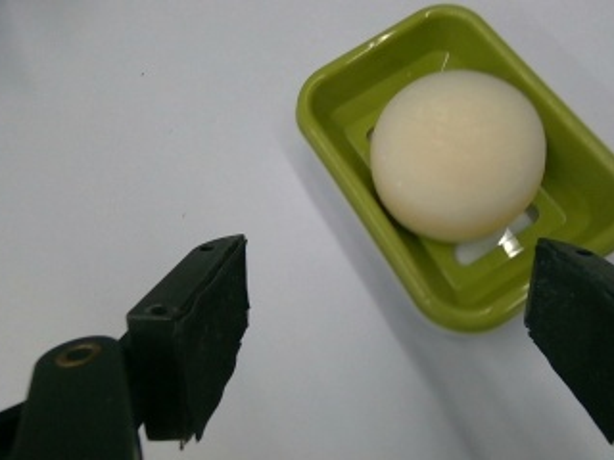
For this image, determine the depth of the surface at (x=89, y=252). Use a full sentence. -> The surface at (x=89, y=252) sits 22.4cm from the camera.
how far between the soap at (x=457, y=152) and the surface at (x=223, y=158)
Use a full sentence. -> The surface at (x=223, y=158) lies at a distance from the soap at (x=457, y=152) of about 12.2cm.
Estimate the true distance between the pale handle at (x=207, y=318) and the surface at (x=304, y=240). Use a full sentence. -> There isn't a pale handle in this view.
